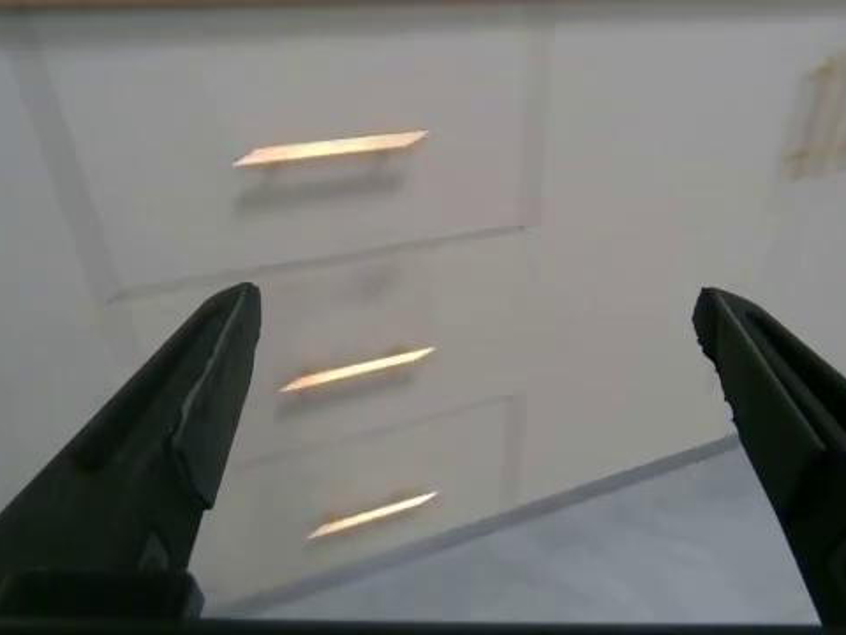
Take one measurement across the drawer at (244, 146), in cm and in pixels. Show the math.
Actual size ≈ 37.5 cm
Opposite edges: (77, 151), (520, 138)
Size in the image = √((520 − 77)² + (151 − 138)²) = 443 px
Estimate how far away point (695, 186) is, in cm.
68.1
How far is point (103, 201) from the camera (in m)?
0.446
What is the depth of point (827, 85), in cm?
67.6
